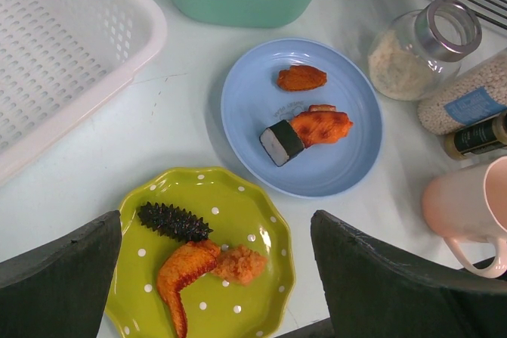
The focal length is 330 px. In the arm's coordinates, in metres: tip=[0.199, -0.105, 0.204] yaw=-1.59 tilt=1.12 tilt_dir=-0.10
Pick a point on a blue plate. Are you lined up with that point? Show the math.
Blue plate: pixel (343, 165)
Spot straight below the gripper: (188, 238)
Offset right in the image ≈ 0.184 m
Offset up in the image ≈ 0.089 m
Image right, in the arm's axes = (cos(yaw), sin(yaw)) = (cos(-1.59), sin(-1.59)) = (-0.019, -1.000)
Image up, in the arm's axes = (-sin(yaw), cos(yaw)) = (1.000, -0.019)
Move = offset right * image right + offset up * image up = 0.184 * (-0.019, -1.000) + 0.089 * (1.000, -0.019) = (0.086, -0.186) m
Target = tip + move = (0.199, -0.105) + (0.086, -0.186) = (0.285, -0.291) m
Distance to move = sqrt(0.086^2 + (-0.186)^2) = 0.205 m
Lined up (within 0.02 m)? 0.205 >= 0.02, so no
